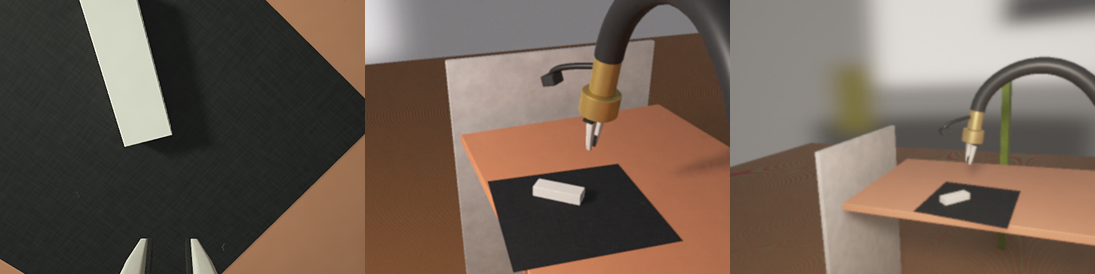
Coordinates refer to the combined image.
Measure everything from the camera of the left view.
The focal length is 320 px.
Q: Let me know the depth of the block at (x=127, y=64). Round it. Say it as you would aloud.
A: twenty-four centimetres
Q: What's the camera-distance offset of the spot at (x=357, y=247) beyond the spot at (x=205, y=95)? Round it. Say it as you would aloud.
A: seven centimetres
Q: How much distance separates the camera from the spot at (x=326, y=97)? Round it. Say it as you would aloud.
A: twenty-nine centimetres
Q: What depth would a depth sensor at the camera report for the spot at (x=281, y=5)? Round it. Say it as you would aloud.
A: twenty-six centimetres
Q: Distance from the spot at (x=14, y=156) to the spot at (x=326, y=97)? Round it. Say it as you would aloud.
A: twenty-eight centimetres
Q: How far is the spot at (x=180, y=151) away from the block at (x=127, y=64)? Round it. Say it as you would aloud.
A: ten centimetres
Q: Estimate how far from the lens the spot at (x=180, y=151) is. Round it. Say it as you would aloud.
A: twenty-nine centimetres
